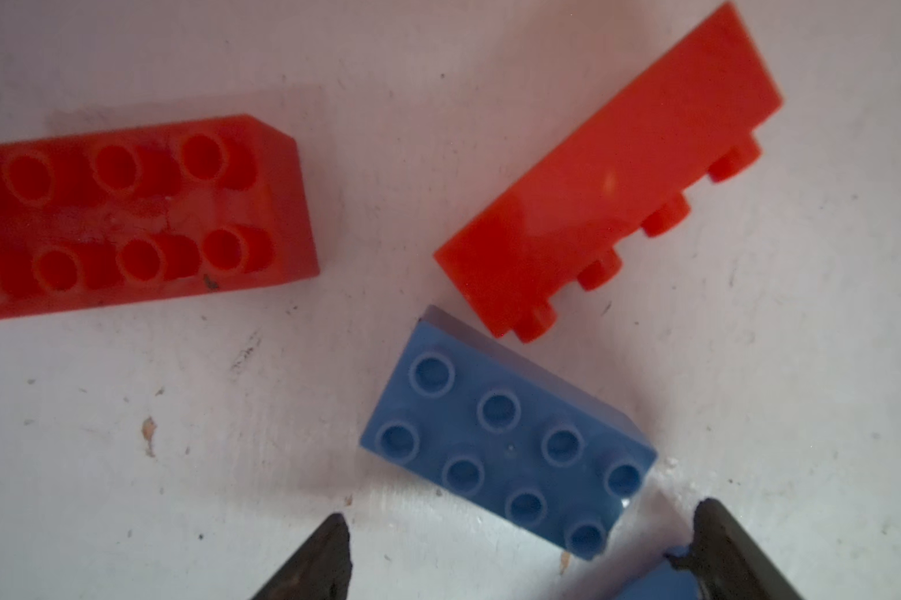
Measuring sideways from the red lego at (675,126), which edge of the frame, left or right, could a ruler reach in the shortest distance? right
If a tape measure were stretched from the blue studded plastic brick at (479,422) to the red lego at (675,126), which way would it unroll in the image, right or left? right
